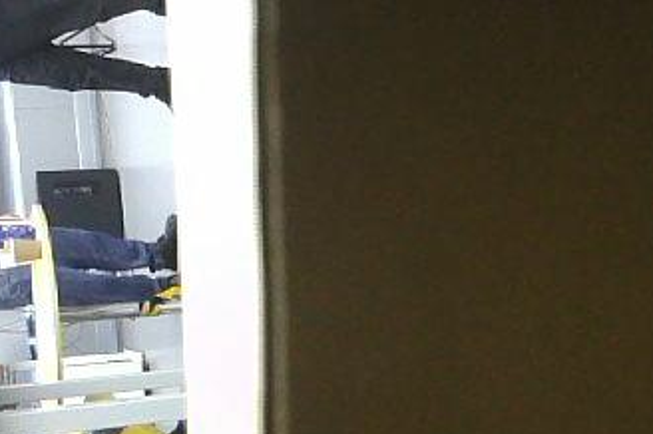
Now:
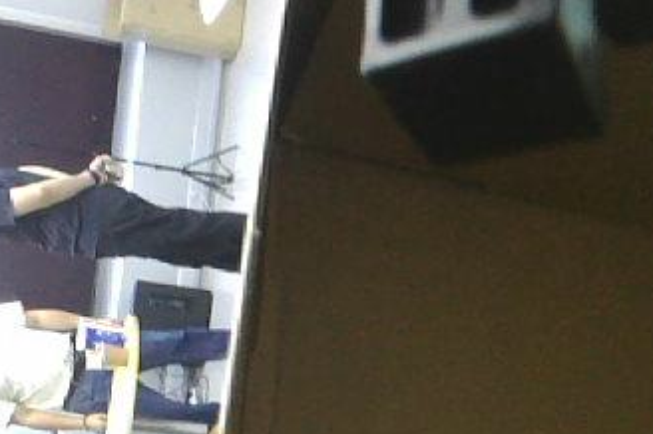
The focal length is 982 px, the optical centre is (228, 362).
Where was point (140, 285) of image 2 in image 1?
[41, 176]
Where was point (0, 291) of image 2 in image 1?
out of view
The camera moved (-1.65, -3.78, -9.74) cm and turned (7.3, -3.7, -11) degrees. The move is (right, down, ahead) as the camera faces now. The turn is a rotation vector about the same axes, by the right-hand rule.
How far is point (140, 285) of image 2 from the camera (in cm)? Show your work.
Match in image 1: (41, 176)
Lens distortion: small
With the camera's turn undone = (41, 176) rotated by (-7.3, 3.7, 11) degrees = (134, 278)
Disparity in y = 278 - 285 = -7 px, too small to triangulate
Depth ≈ 499.4 cm
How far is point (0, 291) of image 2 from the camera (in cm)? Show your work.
Match in image 1: out of view, so can't triangulate
Depth ≈ 515.6 cm
